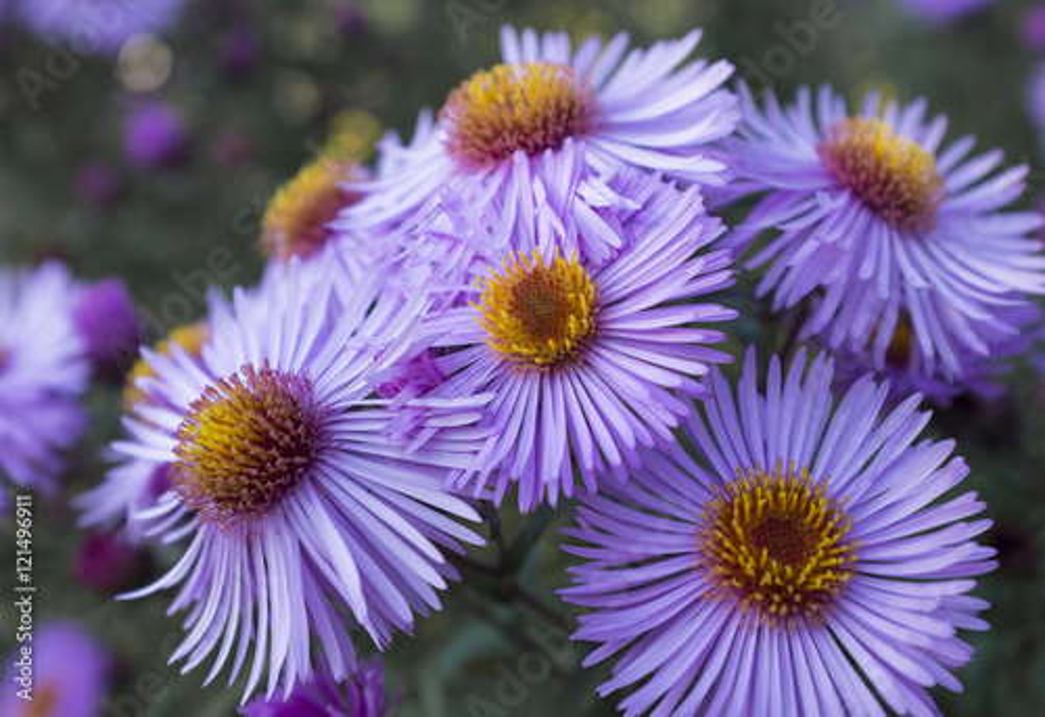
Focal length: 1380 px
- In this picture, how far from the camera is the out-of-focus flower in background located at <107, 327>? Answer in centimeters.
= 19.6
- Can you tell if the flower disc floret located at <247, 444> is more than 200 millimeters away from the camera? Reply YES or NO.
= NO
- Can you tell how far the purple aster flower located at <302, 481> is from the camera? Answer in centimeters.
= 12.4
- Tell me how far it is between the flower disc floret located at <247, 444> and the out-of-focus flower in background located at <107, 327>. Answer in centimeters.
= 8.0
